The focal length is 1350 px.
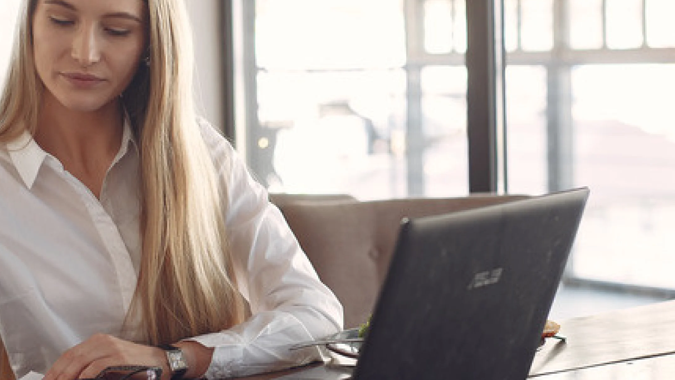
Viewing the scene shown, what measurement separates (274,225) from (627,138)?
1.69 meters

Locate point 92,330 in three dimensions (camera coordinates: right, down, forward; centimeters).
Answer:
(-34, 19, 185)

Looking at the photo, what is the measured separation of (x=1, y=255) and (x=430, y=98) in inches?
96.0

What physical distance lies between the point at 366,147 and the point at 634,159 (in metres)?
1.10

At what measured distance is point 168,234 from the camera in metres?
1.85

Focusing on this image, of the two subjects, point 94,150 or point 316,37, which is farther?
point 316,37

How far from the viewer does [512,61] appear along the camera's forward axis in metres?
3.79

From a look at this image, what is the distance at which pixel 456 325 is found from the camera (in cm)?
129

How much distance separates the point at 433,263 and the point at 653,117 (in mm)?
2336

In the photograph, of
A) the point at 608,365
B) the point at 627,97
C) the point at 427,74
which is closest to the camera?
the point at 608,365

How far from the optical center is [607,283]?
3.58 m

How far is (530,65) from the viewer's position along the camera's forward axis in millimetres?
3735

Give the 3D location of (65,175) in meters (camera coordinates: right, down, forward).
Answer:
(-0.38, -0.02, 1.87)

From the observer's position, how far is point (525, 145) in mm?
3794

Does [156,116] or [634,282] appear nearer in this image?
[156,116]

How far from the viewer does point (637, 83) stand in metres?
3.44

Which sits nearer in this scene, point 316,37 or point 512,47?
point 512,47

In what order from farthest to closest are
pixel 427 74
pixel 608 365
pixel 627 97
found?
1. pixel 427 74
2. pixel 627 97
3. pixel 608 365

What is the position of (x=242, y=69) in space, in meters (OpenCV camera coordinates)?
(-0.35, -0.44, 4.94)

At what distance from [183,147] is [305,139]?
2.72 meters

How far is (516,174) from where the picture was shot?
12.6 feet

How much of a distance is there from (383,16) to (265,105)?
2.44 feet

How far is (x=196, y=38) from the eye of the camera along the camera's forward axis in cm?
488
